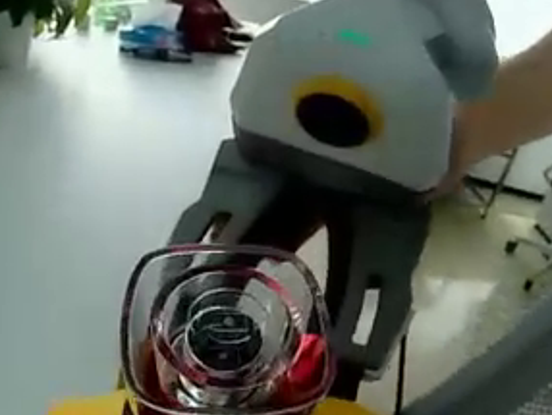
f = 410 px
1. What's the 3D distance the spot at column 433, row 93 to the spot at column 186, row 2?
100.1 cm.
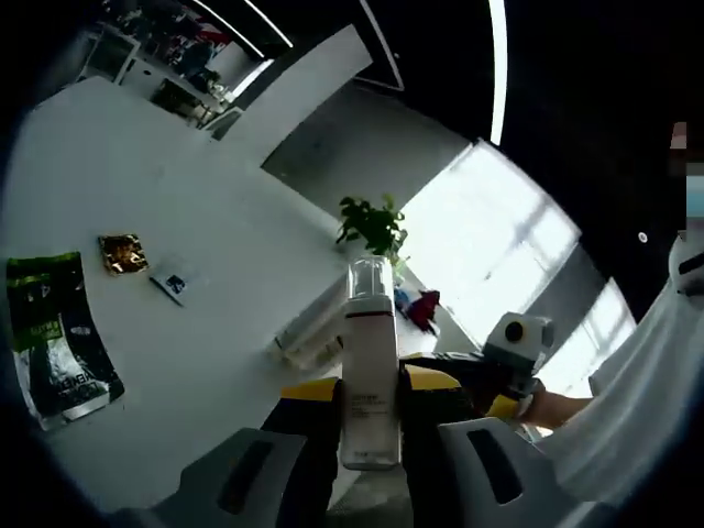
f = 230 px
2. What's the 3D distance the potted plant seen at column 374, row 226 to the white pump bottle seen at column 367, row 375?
97.5 cm.
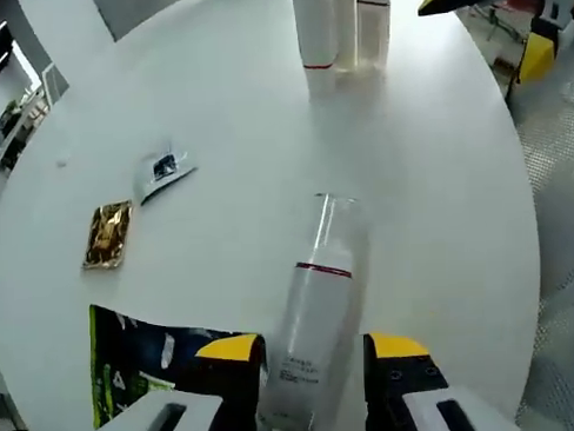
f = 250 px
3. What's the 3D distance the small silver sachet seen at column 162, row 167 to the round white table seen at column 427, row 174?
21.7 cm.
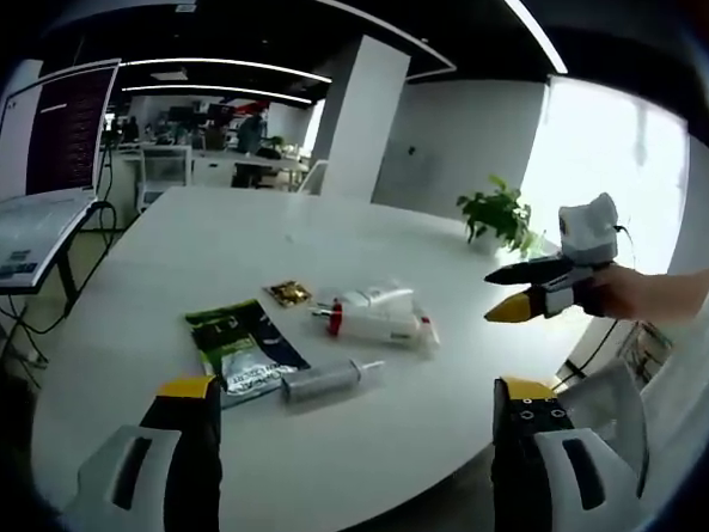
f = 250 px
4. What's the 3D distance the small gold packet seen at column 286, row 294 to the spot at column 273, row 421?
23.2 cm.
